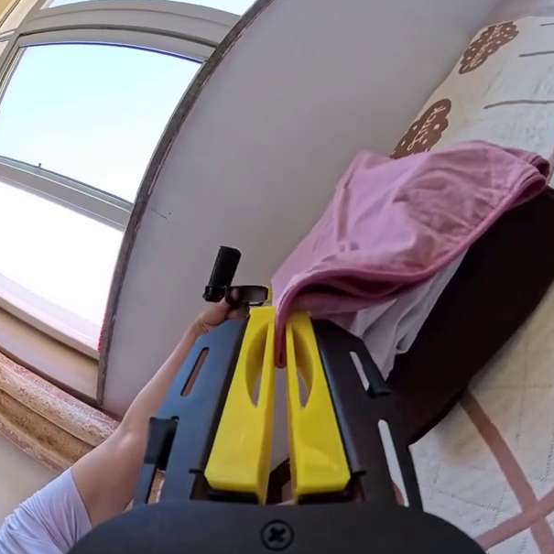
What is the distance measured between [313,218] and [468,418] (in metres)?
0.548

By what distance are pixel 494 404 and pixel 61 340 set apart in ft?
4.793

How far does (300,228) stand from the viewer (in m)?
0.630

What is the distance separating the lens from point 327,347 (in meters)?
0.094

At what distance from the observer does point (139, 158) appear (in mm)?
761

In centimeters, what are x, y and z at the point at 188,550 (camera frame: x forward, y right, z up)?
(2.9, -1.9, -5.2)

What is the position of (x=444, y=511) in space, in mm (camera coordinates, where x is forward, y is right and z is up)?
(109, 129, -164)

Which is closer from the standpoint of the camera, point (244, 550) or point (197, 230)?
point (244, 550)

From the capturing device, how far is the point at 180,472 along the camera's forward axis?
5.0cm

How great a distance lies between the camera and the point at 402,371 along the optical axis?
0.188 meters

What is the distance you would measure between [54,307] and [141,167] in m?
0.803

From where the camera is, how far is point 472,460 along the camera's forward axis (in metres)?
0.117

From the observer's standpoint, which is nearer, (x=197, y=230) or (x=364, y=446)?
(x=364, y=446)

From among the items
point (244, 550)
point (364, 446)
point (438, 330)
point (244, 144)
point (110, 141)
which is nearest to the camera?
point (244, 550)

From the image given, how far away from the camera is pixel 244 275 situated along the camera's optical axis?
2.201 feet

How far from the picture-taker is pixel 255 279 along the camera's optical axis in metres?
0.673

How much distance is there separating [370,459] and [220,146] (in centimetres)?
66.4

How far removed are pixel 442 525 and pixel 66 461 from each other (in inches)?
44.92

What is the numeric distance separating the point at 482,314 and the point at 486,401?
2.59 inches

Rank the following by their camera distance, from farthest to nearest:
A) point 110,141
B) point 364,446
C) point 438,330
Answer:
point 110,141 > point 438,330 > point 364,446

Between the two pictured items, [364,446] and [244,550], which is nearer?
[244,550]

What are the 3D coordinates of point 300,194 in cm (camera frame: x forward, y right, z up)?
(61.0, 5.5, 19.8)

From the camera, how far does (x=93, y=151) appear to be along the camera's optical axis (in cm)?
74.7
